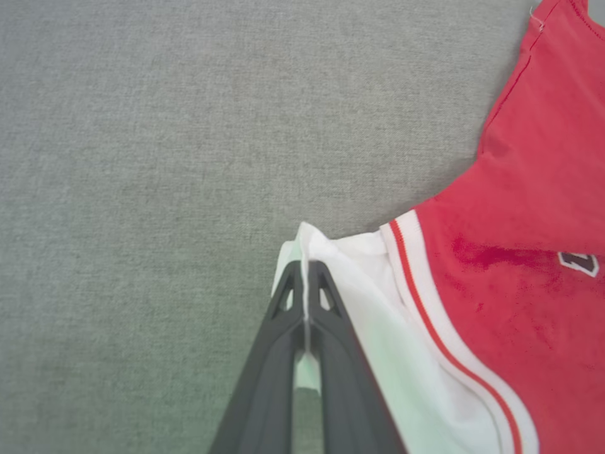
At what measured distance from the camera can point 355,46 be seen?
0.645ft

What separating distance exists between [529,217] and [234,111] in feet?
0.569

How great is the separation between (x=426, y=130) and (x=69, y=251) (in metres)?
0.194

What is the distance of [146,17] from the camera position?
202 millimetres

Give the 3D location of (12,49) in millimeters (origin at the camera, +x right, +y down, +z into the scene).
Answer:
(-184, -112, 186)

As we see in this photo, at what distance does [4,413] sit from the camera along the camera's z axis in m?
0.126

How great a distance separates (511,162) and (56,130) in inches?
10.03

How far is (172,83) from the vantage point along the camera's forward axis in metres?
0.178

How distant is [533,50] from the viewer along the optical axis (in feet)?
0.670

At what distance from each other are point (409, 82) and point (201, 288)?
0.168 m

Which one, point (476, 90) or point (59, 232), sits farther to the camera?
point (476, 90)

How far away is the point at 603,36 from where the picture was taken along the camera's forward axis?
226 mm

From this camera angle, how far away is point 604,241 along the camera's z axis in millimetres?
163

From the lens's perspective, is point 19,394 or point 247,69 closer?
point 19,394

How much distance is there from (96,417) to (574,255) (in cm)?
24.2

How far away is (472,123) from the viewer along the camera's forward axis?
17.6 cm

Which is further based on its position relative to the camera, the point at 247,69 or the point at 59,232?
the point at 247,69

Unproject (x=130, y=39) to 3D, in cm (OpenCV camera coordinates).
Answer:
(-11.1, -12.0, 19.2)

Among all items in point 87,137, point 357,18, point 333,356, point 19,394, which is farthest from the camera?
point 357,18

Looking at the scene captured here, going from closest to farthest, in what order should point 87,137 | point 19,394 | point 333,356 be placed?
1. point 333,356
2. point 19,394
3. point 87,137

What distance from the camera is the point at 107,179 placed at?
0.155 metres

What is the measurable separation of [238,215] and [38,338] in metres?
0.101

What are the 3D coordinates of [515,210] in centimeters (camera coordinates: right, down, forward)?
(11.7, -0.9, 16.4)
